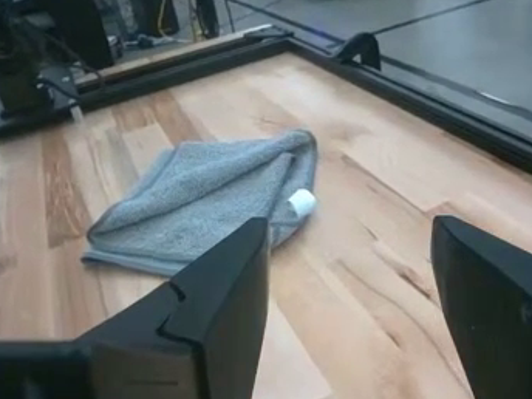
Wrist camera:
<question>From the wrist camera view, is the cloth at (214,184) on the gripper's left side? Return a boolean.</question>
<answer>True</answer>
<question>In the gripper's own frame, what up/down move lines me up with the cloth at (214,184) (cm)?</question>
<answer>Down 12.2 centimeters.</answer>
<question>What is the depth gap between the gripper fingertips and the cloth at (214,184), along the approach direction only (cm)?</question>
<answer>About 28.8 centimeters.</answer>
